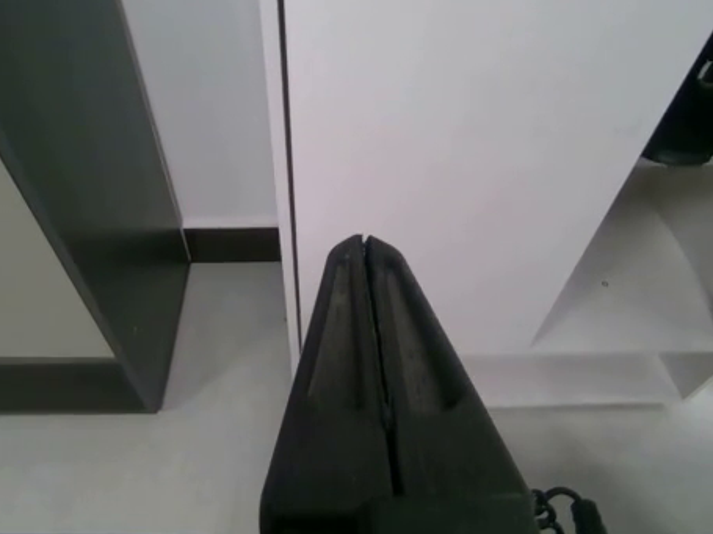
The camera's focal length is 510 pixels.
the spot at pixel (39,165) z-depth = 31.4 cm
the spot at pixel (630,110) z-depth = 29.0 cm
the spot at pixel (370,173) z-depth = 31.1 cm
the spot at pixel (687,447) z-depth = 56.2 cm
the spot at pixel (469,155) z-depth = 30.6 cm
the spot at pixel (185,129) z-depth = 54.9 cm
